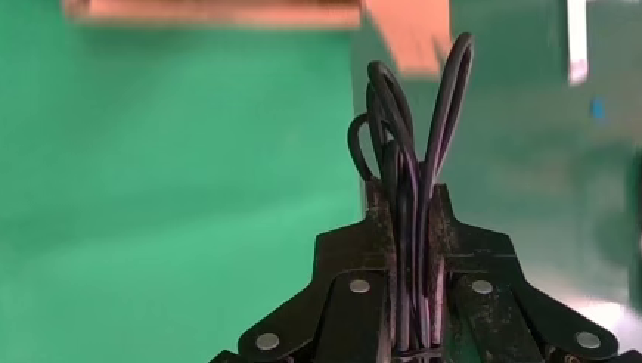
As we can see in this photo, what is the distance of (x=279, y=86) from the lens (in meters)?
0.478

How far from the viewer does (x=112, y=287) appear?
1.356 feet

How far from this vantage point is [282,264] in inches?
19.29

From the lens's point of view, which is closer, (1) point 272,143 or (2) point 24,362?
(2) point 24,362

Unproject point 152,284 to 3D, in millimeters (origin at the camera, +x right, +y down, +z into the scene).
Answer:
(-110, 68, 429)

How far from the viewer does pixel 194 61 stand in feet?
1.434

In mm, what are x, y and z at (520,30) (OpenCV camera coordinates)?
(215, -163, 683)

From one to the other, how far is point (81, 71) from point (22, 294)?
0.444ft

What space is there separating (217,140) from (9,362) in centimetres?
18.6

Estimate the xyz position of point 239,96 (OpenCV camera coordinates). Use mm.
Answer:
(-56, -60, 460)

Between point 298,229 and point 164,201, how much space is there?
0.363ft

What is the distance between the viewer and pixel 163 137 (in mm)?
428

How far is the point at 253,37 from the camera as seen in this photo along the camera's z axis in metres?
0.462

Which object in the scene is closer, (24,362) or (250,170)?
(24,362)

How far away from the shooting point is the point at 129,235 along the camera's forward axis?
1.374ft

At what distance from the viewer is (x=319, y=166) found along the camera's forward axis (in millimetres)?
504

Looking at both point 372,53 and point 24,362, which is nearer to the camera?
point 24,362

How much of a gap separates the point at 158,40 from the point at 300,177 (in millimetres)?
143

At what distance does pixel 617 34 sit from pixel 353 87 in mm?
473

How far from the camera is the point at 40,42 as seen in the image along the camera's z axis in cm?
38.2

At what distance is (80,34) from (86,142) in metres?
0.064
